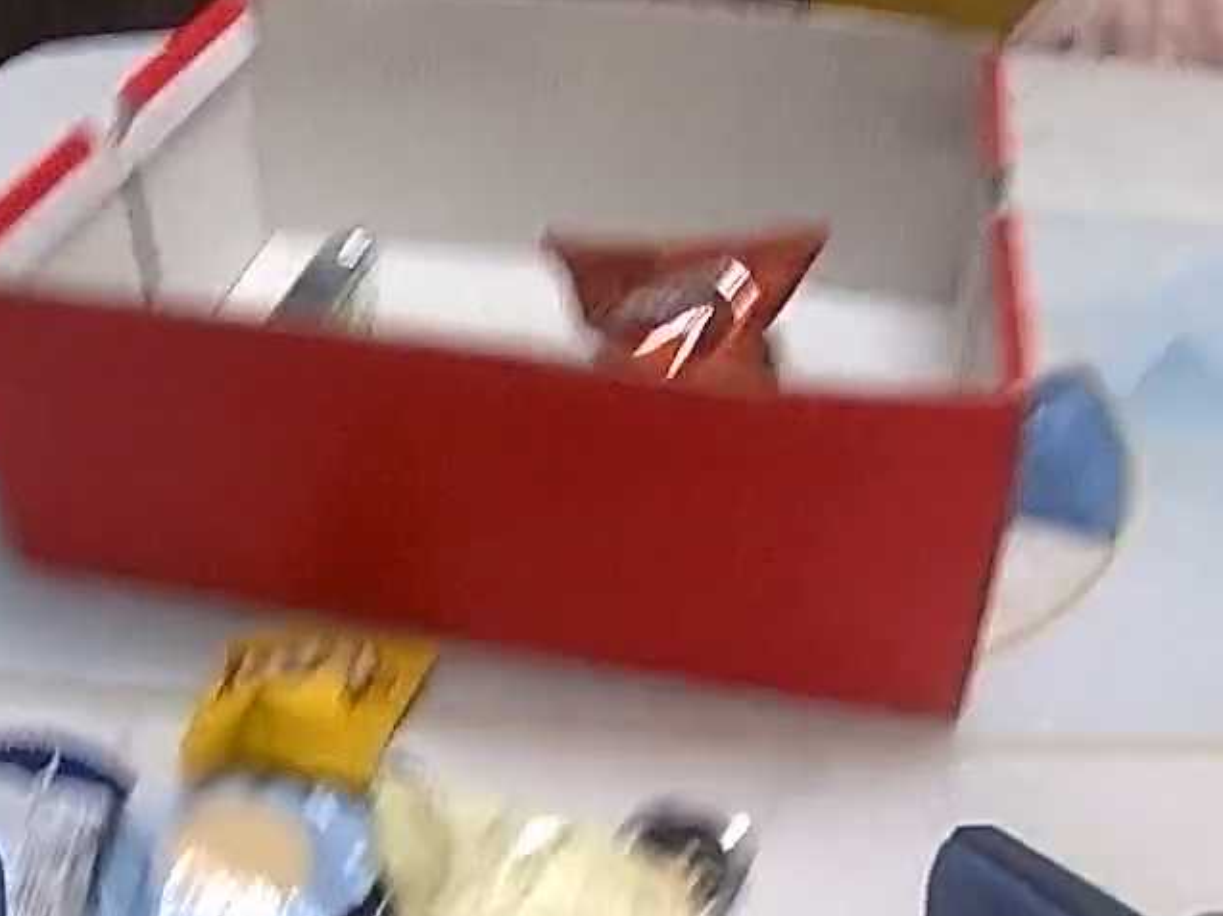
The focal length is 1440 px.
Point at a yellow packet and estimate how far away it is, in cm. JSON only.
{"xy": [313, 707], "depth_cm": 34.9}
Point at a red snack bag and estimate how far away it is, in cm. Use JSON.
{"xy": [667, 310], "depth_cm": 40.4}
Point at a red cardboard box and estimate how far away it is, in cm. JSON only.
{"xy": [442, 465], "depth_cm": 33.1}
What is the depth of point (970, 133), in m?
0.448
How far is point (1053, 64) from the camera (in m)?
0.685
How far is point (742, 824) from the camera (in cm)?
34.1
